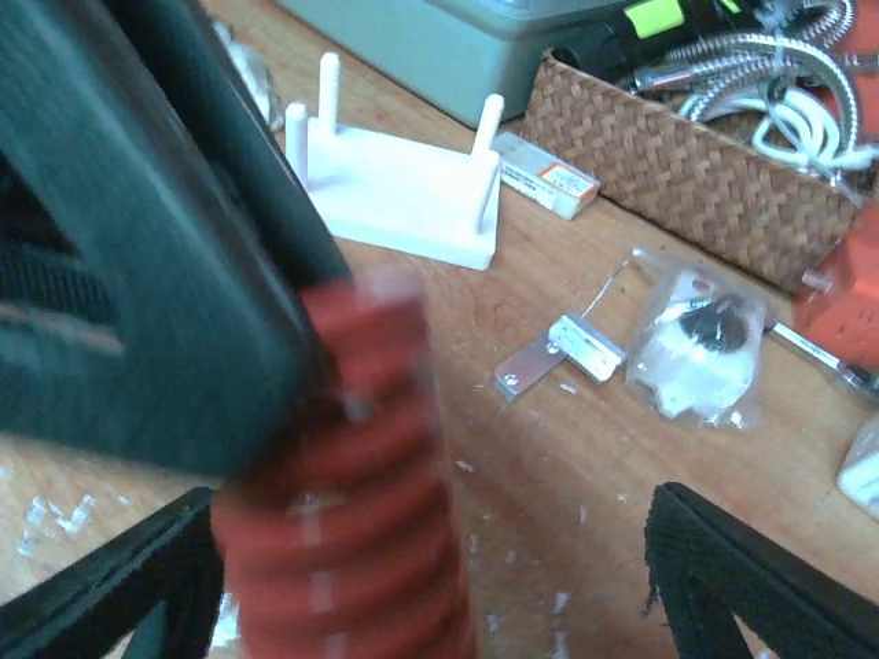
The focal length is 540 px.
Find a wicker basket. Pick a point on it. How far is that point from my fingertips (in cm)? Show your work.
Where the fingertips would meet: pixel (440, 510), depth ≈ 9.6 cm
Wicker basket: pixel (761, 216), depth ≈ 38.4 cm
Ahead = object depth - fingertip depth = 38.4 - 9.6 = 28.8 cm
Right of the fingertips ≈ 23.6 cm
Down from the fingertips ≈ -11.3 cm
Total distance = √(ahead² + right² + down²) = √(28.8² + 23.6² + (-11.3)²) = 38.9 cm
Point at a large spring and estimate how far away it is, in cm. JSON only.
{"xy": [339, 542], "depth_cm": 5.3}
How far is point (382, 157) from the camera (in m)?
0.406
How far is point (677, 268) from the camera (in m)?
0.357
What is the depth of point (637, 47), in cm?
42.1
